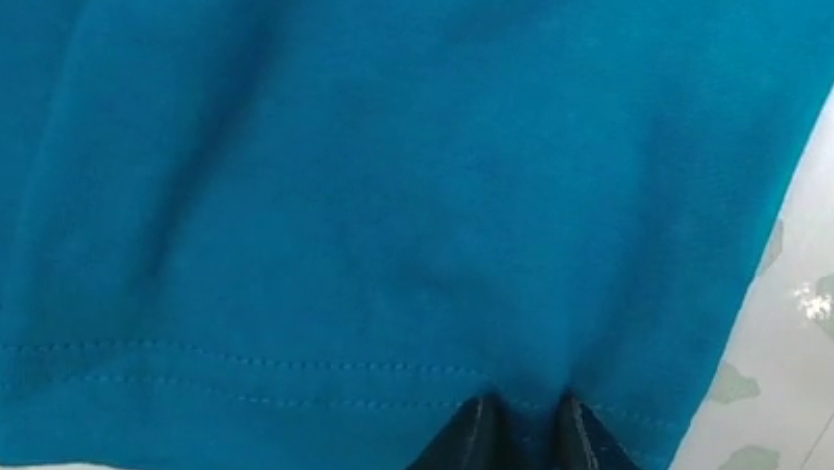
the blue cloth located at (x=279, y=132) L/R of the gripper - left
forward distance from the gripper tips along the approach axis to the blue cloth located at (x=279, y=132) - 3 cm
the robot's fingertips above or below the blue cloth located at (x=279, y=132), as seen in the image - below
